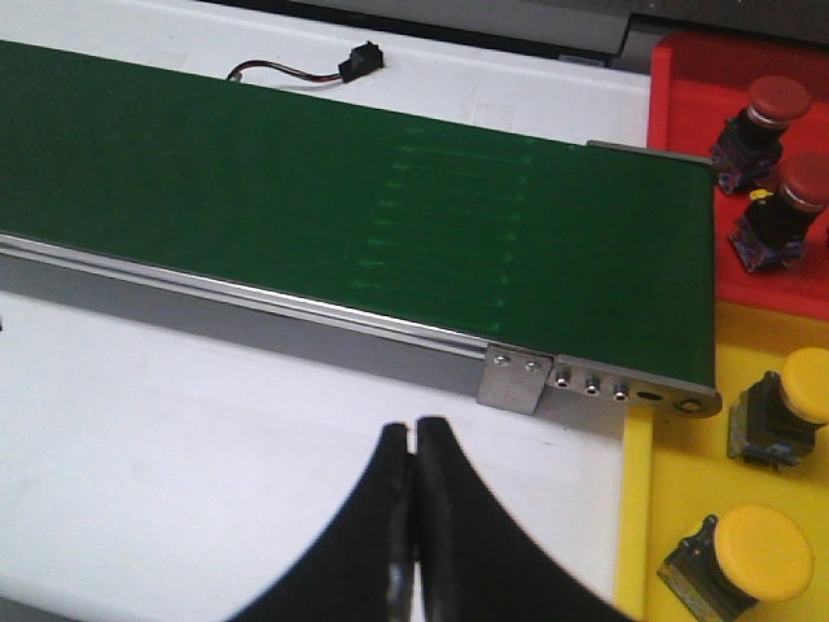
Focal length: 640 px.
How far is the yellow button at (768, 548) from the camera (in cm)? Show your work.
True size: about 3.6 cm
Opposite edges: (733, 583), (793, 524)
Apparent size = sqrt((793 - 733)^2 + (583 - 524)^2) = 84 px
Depth = focal length * true size / apparent size = 640 * 3.6 / 84 = 27.4 cm
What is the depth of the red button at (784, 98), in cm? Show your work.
True size: about 3.6 cm
Opposite edges: (750, 98), (810, 98)
Apparent size = 810 - 750 = 60 px
Depth = focal length * true size / apparent size = 640 * 3.6 / 60 = 38.4 cm
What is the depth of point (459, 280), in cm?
33.8
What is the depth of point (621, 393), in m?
0.314
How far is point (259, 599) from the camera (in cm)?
6.5
